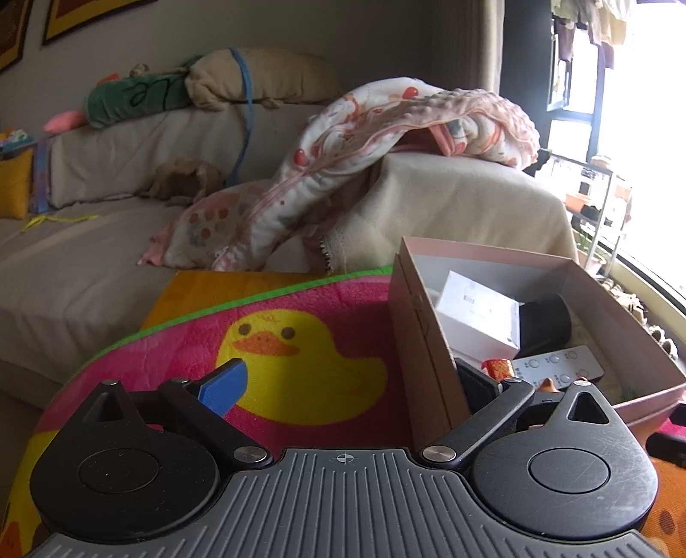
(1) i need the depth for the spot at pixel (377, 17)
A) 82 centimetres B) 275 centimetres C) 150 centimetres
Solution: A
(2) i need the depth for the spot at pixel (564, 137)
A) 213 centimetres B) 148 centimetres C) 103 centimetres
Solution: A
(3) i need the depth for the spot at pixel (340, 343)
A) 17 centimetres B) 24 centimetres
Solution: B
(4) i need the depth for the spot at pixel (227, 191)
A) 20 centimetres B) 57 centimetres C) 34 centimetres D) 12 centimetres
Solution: B
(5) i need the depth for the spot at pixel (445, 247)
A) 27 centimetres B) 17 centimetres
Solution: A
